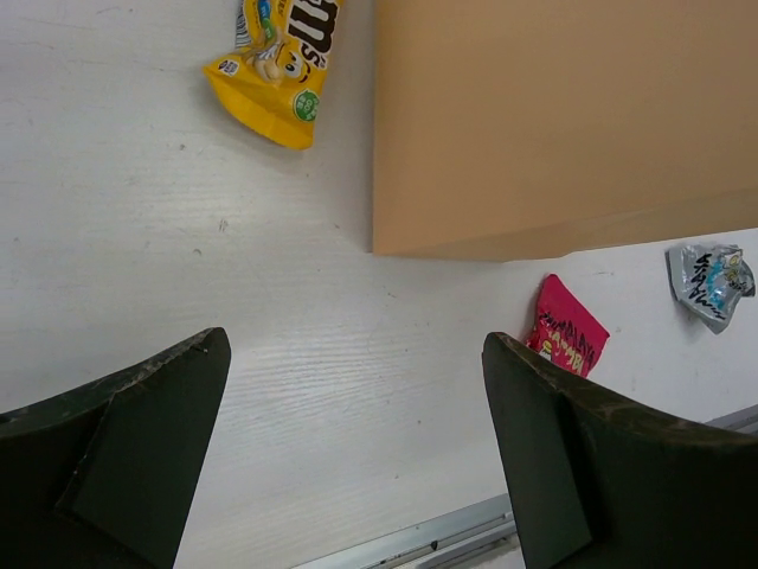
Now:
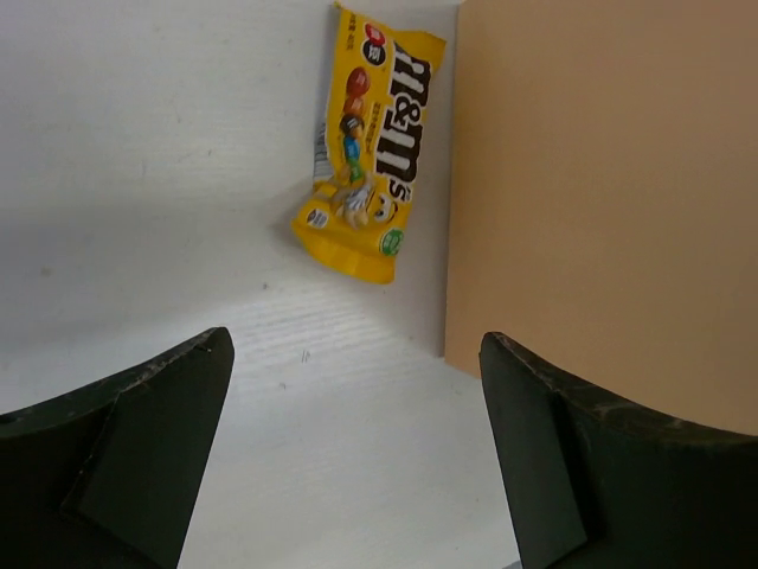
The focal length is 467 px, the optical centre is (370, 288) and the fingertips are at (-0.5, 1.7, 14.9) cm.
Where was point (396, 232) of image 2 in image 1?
[310, 95]
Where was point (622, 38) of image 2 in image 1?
out of view
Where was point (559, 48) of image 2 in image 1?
out of view
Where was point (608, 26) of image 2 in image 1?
out of view
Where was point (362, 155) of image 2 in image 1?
[273, 14]
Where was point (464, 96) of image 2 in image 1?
out of view
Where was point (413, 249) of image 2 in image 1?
[333, 132]
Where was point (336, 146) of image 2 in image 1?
[252, 12]
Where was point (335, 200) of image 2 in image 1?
[247, 54]
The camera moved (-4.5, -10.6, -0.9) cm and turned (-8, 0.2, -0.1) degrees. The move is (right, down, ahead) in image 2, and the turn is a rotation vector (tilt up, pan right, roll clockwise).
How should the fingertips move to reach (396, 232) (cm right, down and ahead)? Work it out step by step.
In image 1: (310, 95)
Lens distortion: small
Without the rotation = (310, 95) rotated by (8, -0.2, 0.1) degrees = (304, 13)
Disparity in y = 13 − 232 = -219 px
Pixels from centre = 13 − 288 = -275 px
Depth = (focal length × move down − pixels from centre × move ahead) ÷ disparity = (467 × (-10.6) − (-275) × (-0.9)) ÷ (-219) = (-4950.2 − 247.5) ÷ (-219) = -5197.7 ÷ (-219) = 23.7 cm
Right of the camera = (x − centre x) × depth ÷ focal length = (396 − 370) × 23.7 ÷ 467 = 1.3 cm
Down from the camera = (y − centre y) × depth ÷ focal length = (232 − 288) × 23.7 ÷ 467 = -2.8 cm
Offset = (right, down, depth) − fingertips = (1.3, -2.8, 23.7) − (-0.5, 1.7, 14.9) = (1.8, -4.5, 8.8) cm
Between the fingers? no
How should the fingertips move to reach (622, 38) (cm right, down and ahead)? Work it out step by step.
In image 1: out of view, so can't triangulate
Depth ≈ 17.0 cm
Right of the camera ≈ 9.3 cm
Down from the camera ≈ -9.3 cm
Offset = (right, down, depth) − fingertips = (9.3, -9.3, 17.0) − (-0.5, 1.7, 14.9) = (9.8, -11.0, 2.1) cm
Between the fingers? no
